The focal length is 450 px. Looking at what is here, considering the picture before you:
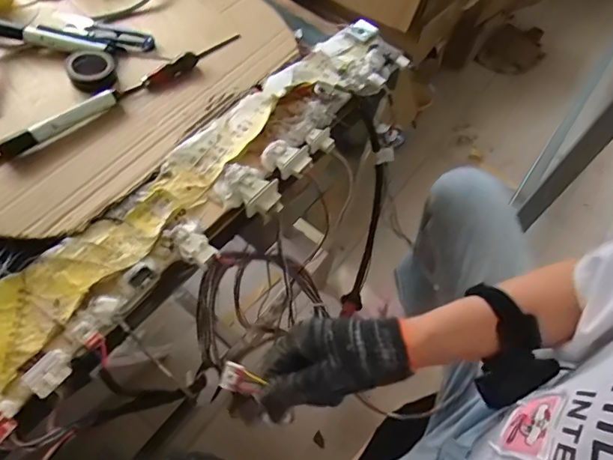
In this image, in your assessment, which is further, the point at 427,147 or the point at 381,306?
the point at 427,147

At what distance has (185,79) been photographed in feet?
1.766

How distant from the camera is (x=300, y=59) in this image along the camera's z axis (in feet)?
1.844

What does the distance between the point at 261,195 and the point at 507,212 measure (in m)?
0.457

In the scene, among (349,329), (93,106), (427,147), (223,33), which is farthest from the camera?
(427,147)

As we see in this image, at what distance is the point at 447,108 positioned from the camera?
1.697 meters

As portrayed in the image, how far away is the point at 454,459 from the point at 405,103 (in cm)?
118.3

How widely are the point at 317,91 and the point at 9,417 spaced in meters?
0.421

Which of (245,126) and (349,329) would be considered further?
(245,126)

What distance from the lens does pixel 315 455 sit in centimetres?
99.0

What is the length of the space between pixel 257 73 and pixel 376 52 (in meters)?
0.153

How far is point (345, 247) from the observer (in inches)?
51.40

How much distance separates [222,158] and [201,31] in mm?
219

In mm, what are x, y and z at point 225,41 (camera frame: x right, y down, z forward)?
(-104, -243, 575)

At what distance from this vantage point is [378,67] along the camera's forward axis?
22.37 inches

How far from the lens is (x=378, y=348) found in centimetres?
35.2

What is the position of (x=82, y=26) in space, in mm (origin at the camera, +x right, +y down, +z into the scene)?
(-277, -251, 551)

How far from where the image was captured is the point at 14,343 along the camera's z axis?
1.188 feet

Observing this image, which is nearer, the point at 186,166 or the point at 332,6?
the point at 186,166

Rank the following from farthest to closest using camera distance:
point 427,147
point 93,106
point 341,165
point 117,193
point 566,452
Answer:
point 427,147 > point 341,165 > point 93,106 > point 117,193 > point 566,452

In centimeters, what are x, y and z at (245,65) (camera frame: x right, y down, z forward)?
(-7.6, -20.6, 55.8)

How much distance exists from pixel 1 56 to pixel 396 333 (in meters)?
0.534

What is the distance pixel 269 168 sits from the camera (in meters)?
0.471
